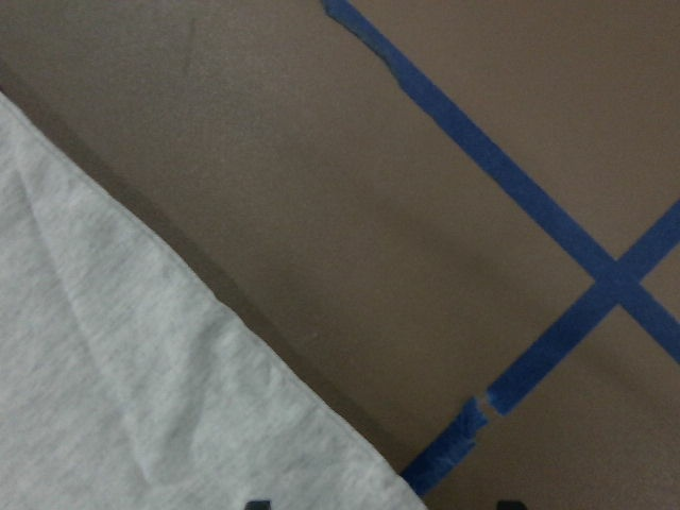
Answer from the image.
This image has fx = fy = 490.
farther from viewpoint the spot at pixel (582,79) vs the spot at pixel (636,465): the spot at pixel (582,79)
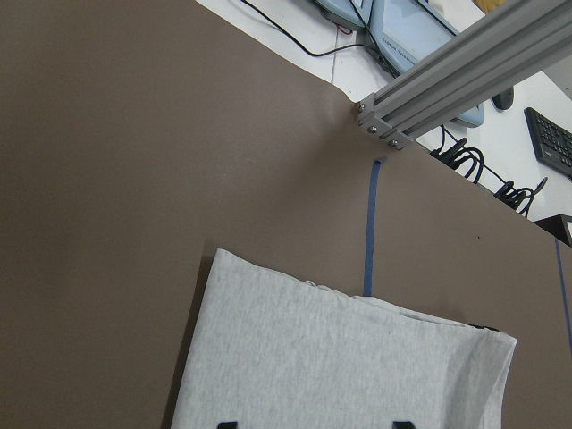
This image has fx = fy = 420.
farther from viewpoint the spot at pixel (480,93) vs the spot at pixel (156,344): the spot at pixel (480,93)
